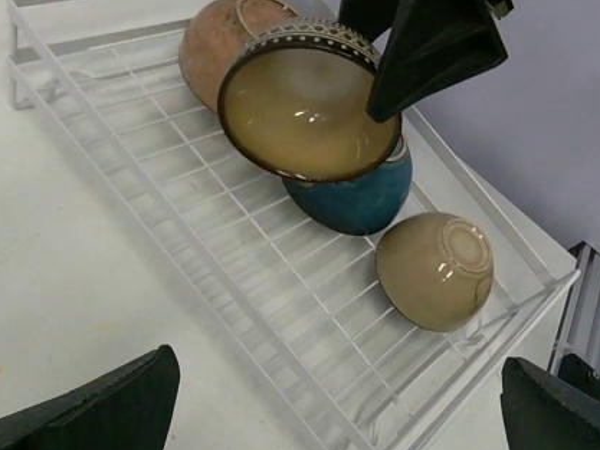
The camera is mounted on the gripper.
- camera depth of the smooth tan bowl at column 435, row 259: 464 mm
- range to the blue-patterned bowl at column 360, row 206 from gripper tips: 338 mm
- gripper lateral delta to the smooth tan bowl at column 435, row 259: right 64 mm
